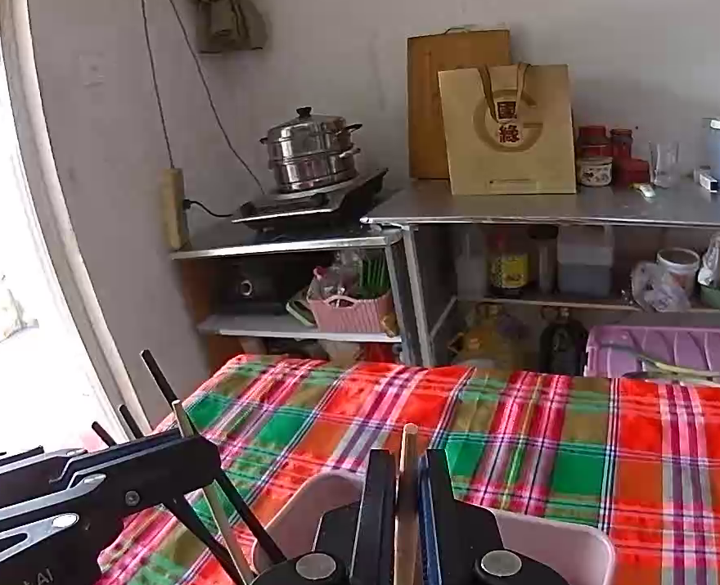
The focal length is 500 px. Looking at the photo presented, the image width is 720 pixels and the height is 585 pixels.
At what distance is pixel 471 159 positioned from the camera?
1189mm

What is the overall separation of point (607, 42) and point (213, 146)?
1242mm

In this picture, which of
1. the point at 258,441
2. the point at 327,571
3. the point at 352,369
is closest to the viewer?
the point at 327,571

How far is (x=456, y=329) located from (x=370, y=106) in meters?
0.75

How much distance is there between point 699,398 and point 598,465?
0.495 ft

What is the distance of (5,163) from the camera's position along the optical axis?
1118 mm

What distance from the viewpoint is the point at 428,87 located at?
54.74 inches

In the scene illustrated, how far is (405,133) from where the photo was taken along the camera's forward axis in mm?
1516

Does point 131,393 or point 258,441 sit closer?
point 258,441

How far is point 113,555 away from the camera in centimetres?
36.6

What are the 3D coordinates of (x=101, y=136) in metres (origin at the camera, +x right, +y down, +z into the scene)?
(-0.710, -0.438, 1.205)

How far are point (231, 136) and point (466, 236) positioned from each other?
0.87 m

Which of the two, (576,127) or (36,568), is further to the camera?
(576,127)

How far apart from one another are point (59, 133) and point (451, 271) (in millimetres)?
1160

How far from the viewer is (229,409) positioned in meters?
0.56

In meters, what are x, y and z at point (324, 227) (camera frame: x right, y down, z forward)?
(-0.089, -0.161, 1.246)

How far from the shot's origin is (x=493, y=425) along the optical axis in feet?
1.47

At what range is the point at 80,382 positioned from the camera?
1382mm

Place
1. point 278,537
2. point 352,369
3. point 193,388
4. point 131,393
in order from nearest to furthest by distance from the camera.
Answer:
point 278,537 → point 352,369 → point 131,393 → point 193,388

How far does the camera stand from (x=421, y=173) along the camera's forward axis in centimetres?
148.4

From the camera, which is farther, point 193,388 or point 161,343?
point 193,388

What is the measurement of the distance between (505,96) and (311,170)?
54.3cm

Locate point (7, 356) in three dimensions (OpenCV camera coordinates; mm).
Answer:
(-2491, 376, 2892)
